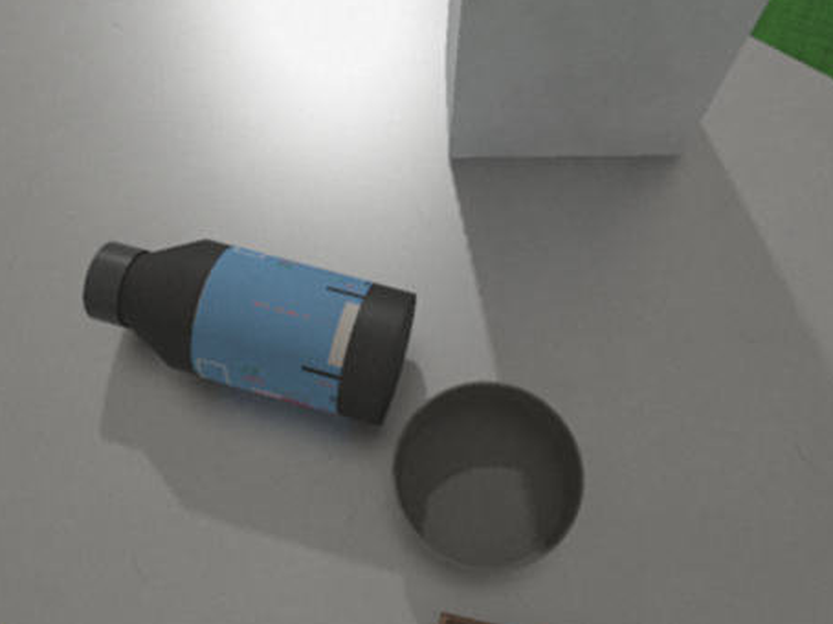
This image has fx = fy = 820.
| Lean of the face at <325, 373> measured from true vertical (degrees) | 46 |
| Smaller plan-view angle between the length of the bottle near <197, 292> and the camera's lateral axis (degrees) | 16 |
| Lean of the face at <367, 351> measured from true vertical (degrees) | 72 |
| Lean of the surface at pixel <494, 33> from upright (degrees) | 0 |
